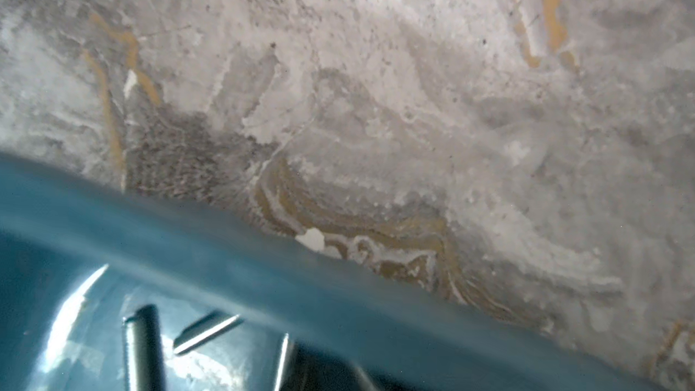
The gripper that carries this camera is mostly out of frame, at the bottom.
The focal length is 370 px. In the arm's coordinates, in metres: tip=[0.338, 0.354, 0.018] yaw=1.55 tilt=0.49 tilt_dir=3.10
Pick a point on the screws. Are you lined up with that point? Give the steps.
Screws: pixel (144, 388)
Going straight down, the gripper lands at: (366, 375)
Gap right in the image ≈ -0.058 m
Gap up in the image ≈ -0.003 m
Image right, in the arm's axes = (cos(yaw), sin(yaw)) = (cos(1.55), sin(1.55)) = (0.021, 1.000)
Image up, in the arm's axes = (-sin(yaw), cos(yaw)) = (-1.000, 0.021)
Move = gap right × image right + gap up × image up = -0.058 × (0.021, 1.000) + (-0.003) × (-1.000, 0.021) = (0.002, -0.058) m
Target = tip + move = (0.338, 0.354) + (0.002, -0.058) = (0.340, 0.296) m
Distance to move = √(0.002² + (-0.058)²) = 0.058 m
Lined up (within 0.02 m)? 0.058 ≥ 0.02, so no
